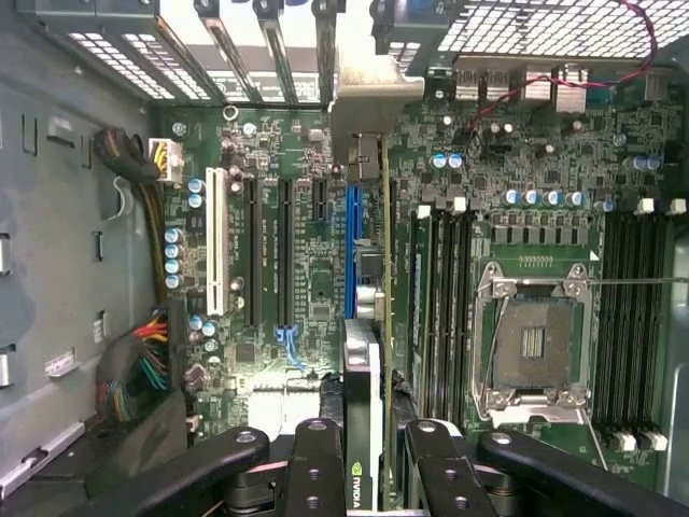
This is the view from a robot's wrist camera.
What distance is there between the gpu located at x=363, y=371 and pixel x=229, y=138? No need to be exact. 18 cm
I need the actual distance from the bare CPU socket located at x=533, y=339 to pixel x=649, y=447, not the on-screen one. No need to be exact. 10 cm
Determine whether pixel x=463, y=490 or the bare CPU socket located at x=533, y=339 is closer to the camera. pixel x=463, y=490
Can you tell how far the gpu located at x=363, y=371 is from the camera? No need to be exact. 13 cm
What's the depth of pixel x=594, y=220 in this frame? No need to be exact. 27 cm
